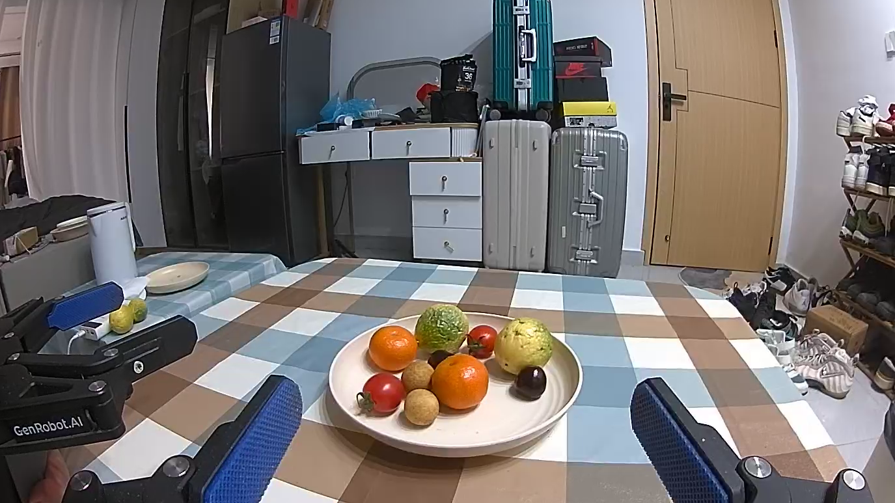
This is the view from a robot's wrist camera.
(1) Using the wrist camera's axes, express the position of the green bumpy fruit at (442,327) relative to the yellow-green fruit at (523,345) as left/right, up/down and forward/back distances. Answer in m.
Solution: 0.067 left, then 0.010 up, then 0.038 forward
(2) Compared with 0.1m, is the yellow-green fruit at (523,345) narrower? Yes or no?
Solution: yes
